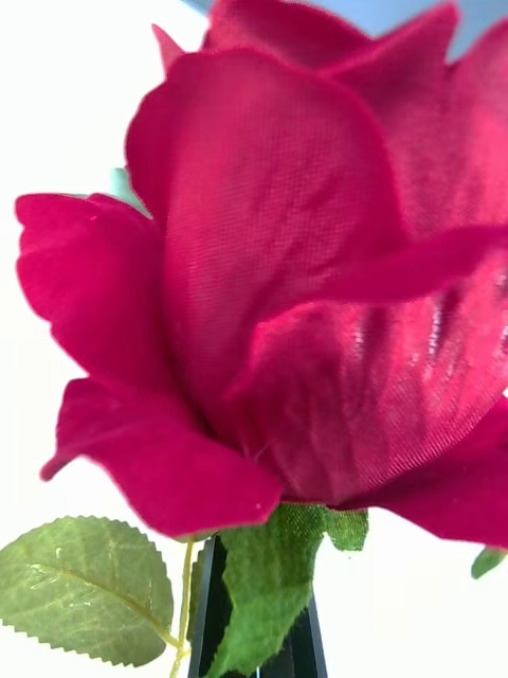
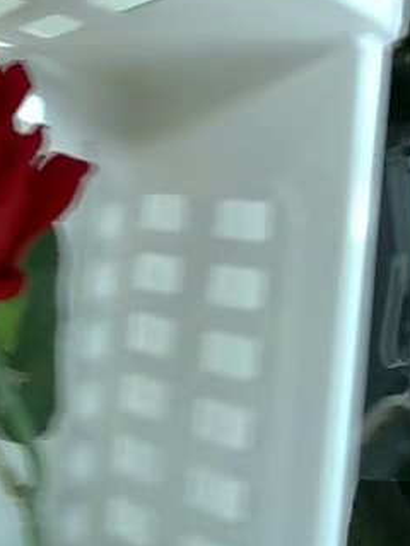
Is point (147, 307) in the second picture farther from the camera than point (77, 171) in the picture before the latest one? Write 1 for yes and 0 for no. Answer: 1
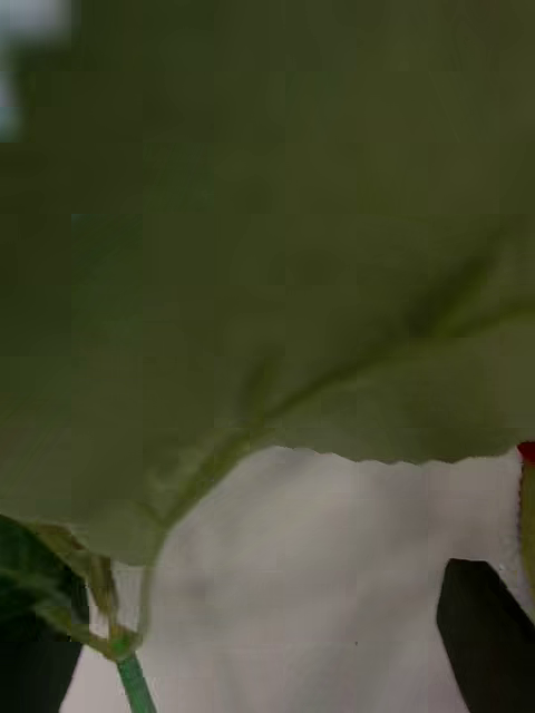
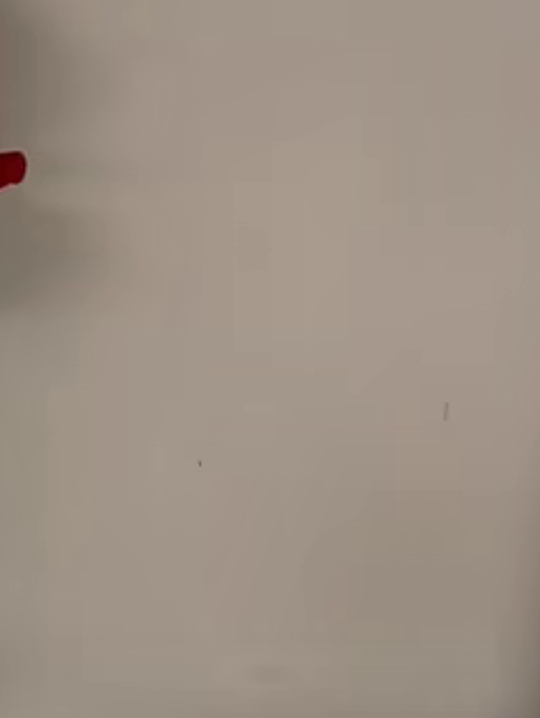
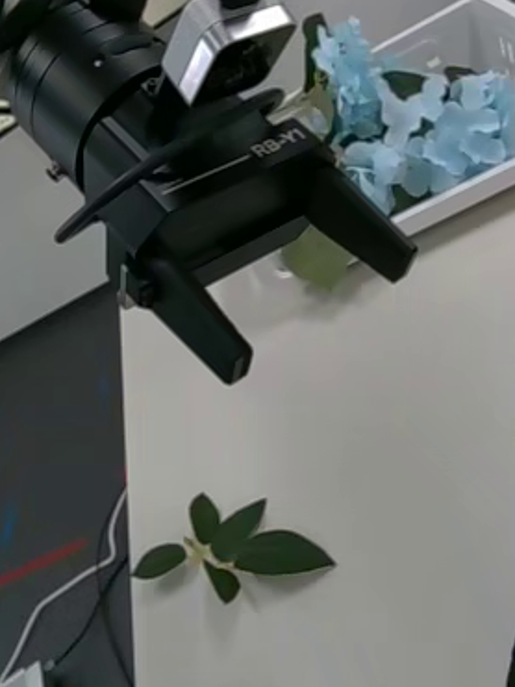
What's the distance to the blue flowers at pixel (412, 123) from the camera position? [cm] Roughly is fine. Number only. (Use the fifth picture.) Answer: 71
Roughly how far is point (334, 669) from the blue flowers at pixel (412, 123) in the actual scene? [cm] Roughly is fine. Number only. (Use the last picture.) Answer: 50
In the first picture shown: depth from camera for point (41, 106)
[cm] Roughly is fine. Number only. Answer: 23
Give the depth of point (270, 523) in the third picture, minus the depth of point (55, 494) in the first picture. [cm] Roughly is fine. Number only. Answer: -13
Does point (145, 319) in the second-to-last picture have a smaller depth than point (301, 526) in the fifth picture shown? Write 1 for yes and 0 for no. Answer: 1
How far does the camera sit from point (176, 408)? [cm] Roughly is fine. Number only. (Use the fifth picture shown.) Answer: 74
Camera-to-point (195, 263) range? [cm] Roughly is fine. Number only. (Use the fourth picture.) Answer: 20
